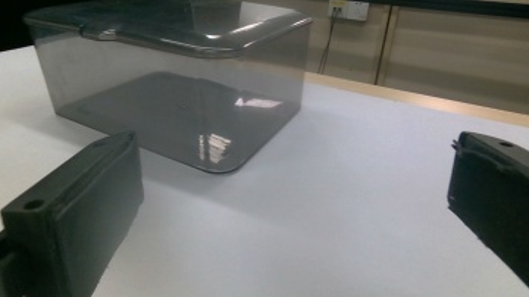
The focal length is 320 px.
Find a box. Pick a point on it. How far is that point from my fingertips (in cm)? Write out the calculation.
Where the fingertips would meet: pixel (290, 138), depth ≈ 11.2 cm
Box: pixel (175, 68), depth ≈ 22.2 cm
Ahead = object depth - fingertip depth = 22.2 - 11.2 = 11.0 cm
Right of the fingertips ≈ -7.1 cm
Down from the fingertips ≈ -4.2 cm
Straight-line distance = √(ahead² + right² + down²) = √(11.0² + (-7.1)² + (-4.2)²) = 13.7 cm
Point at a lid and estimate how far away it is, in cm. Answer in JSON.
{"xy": [197, 27], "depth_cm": 23.7}
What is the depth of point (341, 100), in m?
0.39
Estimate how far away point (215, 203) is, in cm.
22.2
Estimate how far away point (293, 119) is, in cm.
33.7
